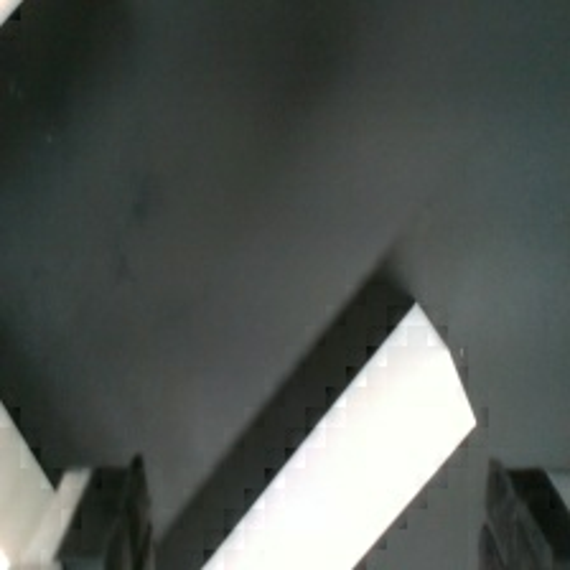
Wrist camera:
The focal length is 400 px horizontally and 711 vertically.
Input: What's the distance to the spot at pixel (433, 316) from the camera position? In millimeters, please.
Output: 172 millimeters
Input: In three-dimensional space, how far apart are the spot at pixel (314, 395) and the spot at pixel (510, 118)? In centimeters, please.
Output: 10.2 centimeters
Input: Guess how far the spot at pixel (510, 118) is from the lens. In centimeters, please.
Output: 16.1 centimeters
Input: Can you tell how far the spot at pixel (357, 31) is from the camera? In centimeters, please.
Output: 15.2 centimeters
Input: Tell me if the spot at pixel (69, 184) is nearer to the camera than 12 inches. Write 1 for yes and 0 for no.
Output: 1
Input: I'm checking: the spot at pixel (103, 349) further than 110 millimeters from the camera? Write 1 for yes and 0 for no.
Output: 1
